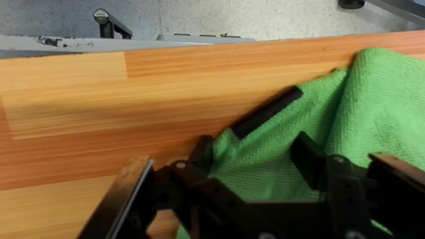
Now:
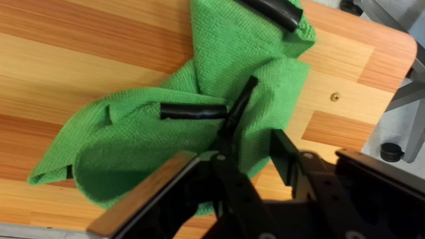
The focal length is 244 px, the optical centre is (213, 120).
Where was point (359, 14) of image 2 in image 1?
[361, 5]
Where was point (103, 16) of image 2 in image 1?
[202, 125]
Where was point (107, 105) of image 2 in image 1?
hidden
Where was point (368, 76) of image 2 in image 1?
out of view
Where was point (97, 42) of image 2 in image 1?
hidden
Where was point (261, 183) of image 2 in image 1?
hidden
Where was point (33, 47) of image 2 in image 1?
hidden
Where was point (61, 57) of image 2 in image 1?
hidden
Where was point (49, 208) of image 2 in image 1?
out of view
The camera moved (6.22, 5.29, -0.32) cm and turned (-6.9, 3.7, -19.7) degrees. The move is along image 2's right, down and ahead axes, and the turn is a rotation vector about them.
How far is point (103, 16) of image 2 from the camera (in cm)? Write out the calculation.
In image 1: (202, 125)
Lens distortion: small
With the camera's turn undone = (202, 125) rotated by (6.9, -3.7, 19.7) degrees = (190, 89)
Shift in x = 190 − 103 = 87 px
Pixels from centre = 190 − 213 = -23 px
Depth = (focal length × move right − pixels from centre × move ahead) ÷ shift = (244 × 6.22 − (-23) × (-0.32)) ÷ 87 = (1517.68 − 7.36) ÷ 87 = 1510.32 ÷ 87 = 17.4 cm
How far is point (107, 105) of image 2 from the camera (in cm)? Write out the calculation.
In image 1: hidden, so can't triangulate
Depth ≈ 15.9 cm
